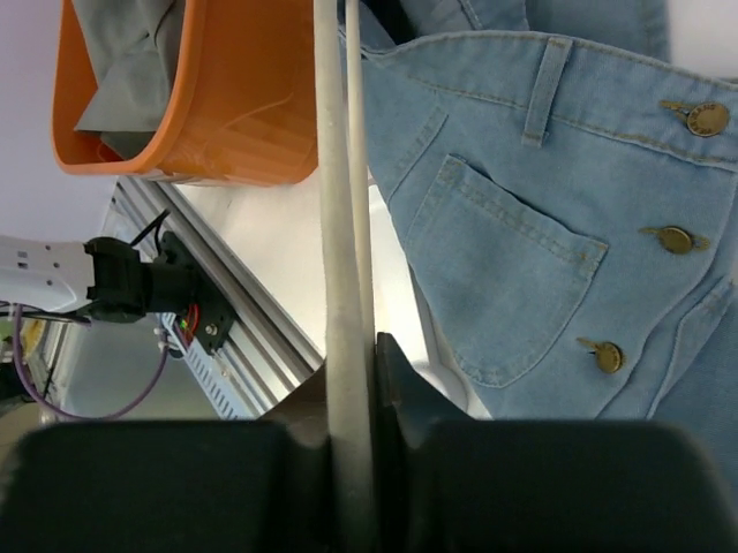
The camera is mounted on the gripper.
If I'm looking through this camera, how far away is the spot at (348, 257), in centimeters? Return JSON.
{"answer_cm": 9.2}
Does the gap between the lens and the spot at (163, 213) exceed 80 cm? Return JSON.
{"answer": false}
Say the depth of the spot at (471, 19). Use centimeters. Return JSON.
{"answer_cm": 26.8}
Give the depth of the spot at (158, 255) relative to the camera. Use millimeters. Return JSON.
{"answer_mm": 632}
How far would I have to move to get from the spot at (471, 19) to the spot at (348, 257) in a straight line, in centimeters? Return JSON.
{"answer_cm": 24.1}
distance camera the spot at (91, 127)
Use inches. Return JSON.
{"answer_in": 17.8}
